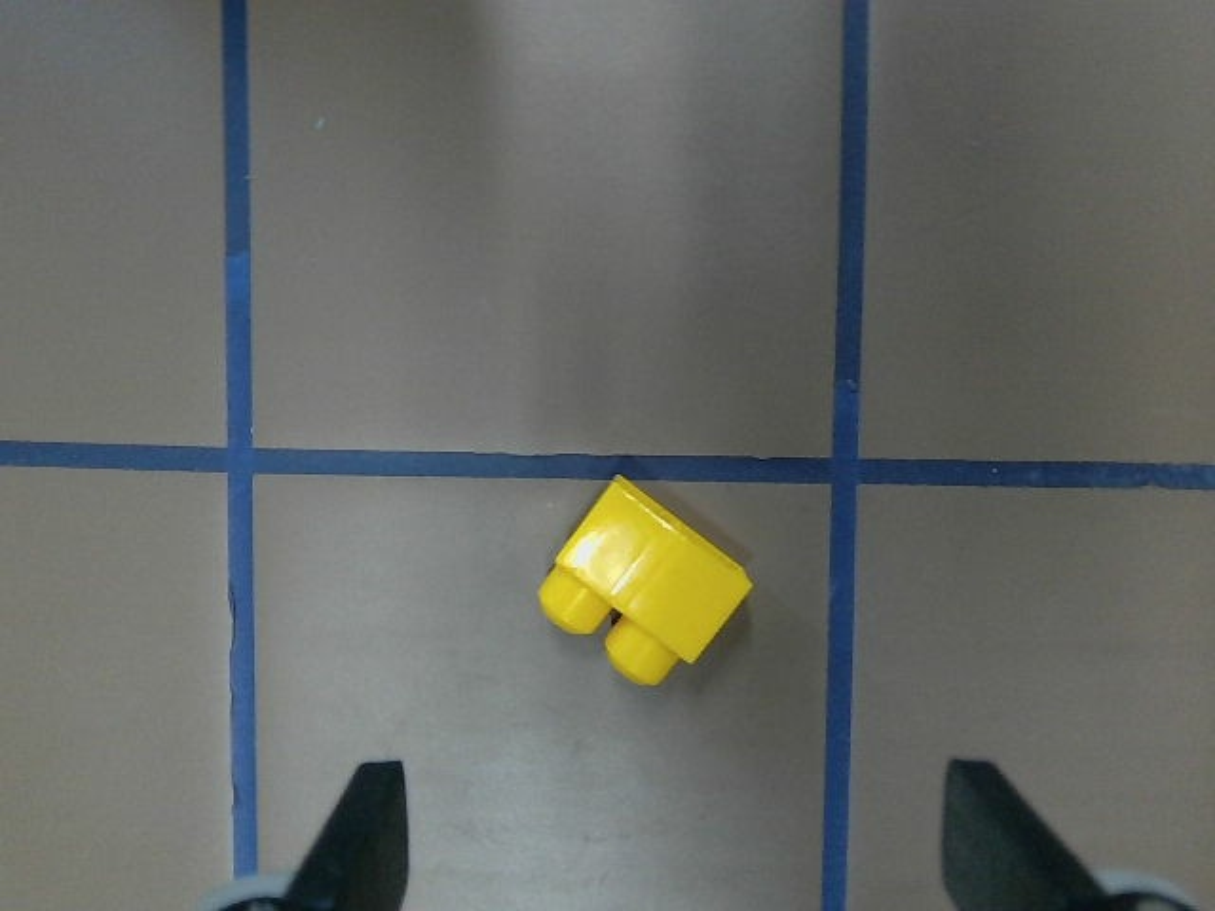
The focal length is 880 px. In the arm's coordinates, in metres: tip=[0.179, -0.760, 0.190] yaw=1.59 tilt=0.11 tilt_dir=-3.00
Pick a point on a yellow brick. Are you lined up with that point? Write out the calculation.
Yellow brick: pixel (646, 585)
Going straight down, the gripper lands at: (657, 614)
Offset right in the picture: about -0.004 m
Offset up in the picture: about 0.011 m
Picture right, in the arm's axes = (cos(yaw), sin(yaw)) = (cos(1.59), sin(1.59)) = (-0.019, 1.000)
Picture up, in the arm's axes = (-sin(yaw), cos(yaw)) = (-1.000, -0.019)
Move = offset right * picture right + offset up * picture up = -0.004 * (-0.019, 1.000) + 0.011 * (-1.000, -0.019) = (-0.011, -0.004) m
Target = tip + move = (0.179, -0.760) + (-0.011, -0.004) = (0.168, -0.764) m
Length of the move = sqrt((-0.011)^2 + (-0.004)^2) = 0.012 m
Lined up (within 0.02 m)? 0.012 < 0.02, so yes
